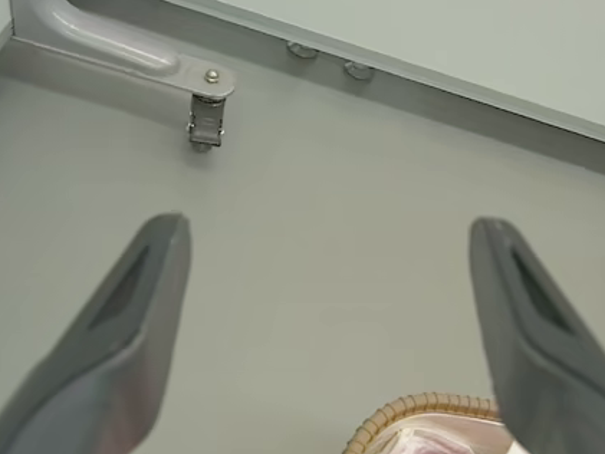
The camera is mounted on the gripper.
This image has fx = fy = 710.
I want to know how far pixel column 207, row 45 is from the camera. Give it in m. Approx. 0.803 metres.
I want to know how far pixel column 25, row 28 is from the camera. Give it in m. Approx. 0.623 metres.
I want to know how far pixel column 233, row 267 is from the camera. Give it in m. Approx. 0.630 metres.
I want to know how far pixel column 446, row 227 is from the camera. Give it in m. Approx. 0.720 metres.
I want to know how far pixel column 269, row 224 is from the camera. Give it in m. Approx. 0.668 metres.
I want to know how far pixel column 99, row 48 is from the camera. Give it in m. Approx. 0.635 metres.
